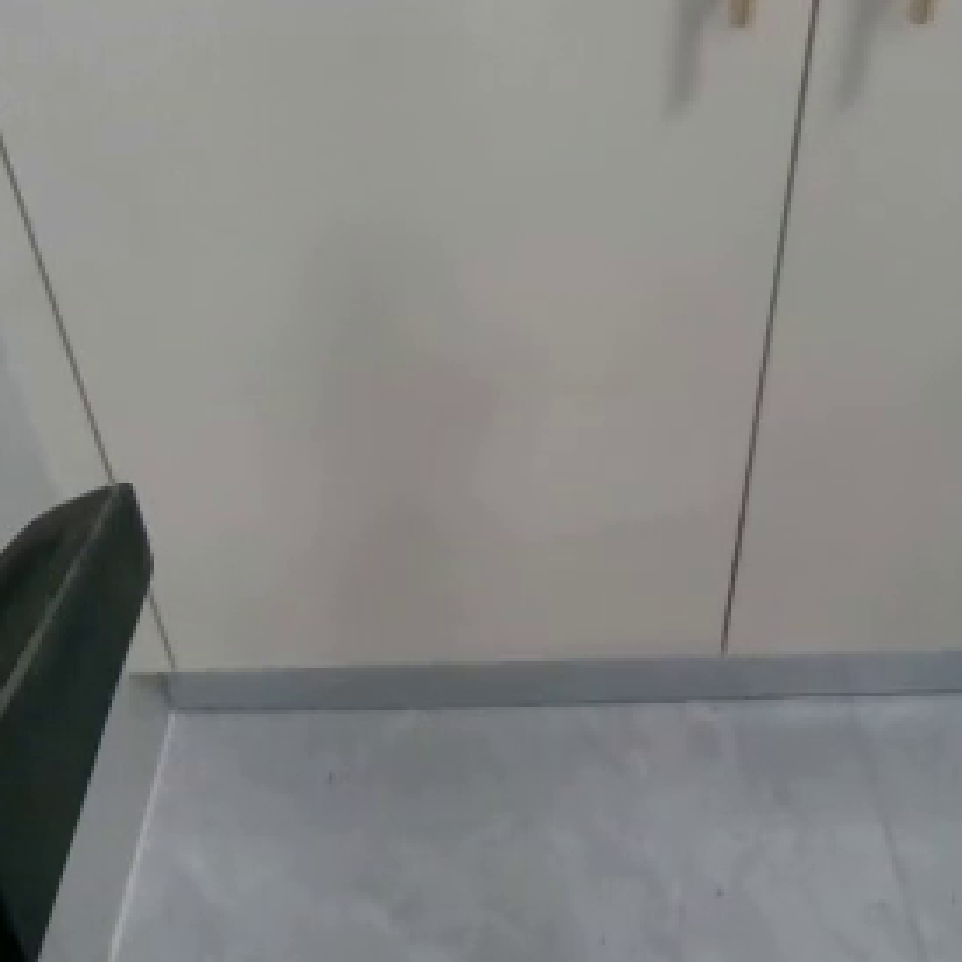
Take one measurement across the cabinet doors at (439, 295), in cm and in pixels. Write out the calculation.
Physical span ≈ 38.2 cm
Edges: (64, 295), (771, 295)
Apparent span = 771 - 64 = 707 px
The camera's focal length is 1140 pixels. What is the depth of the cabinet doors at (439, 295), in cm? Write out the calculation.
Depth = focal length · physical span / apparent span = 1140 · 38.2 / 707 = 61.6 cm
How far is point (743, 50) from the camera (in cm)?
53.3
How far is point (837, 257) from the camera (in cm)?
60.8
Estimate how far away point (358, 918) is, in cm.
79.8
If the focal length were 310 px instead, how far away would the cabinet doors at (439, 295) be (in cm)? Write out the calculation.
Depth = focal length · physical span / apparent span = 310 · 38.2 / 707 = 16.7 cm
